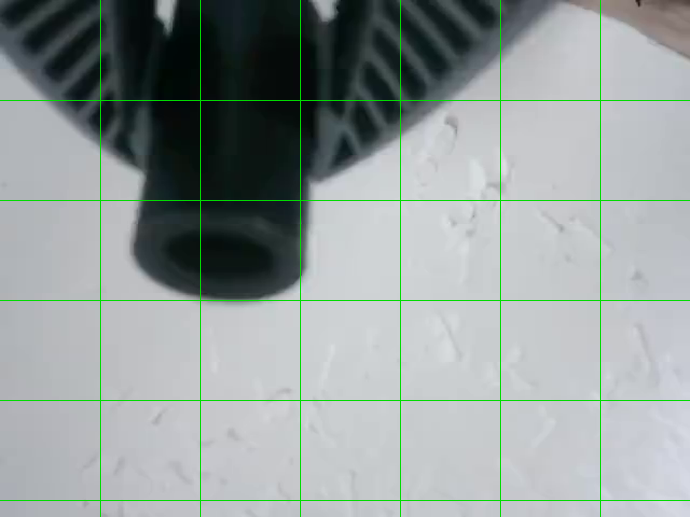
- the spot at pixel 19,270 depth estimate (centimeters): 23
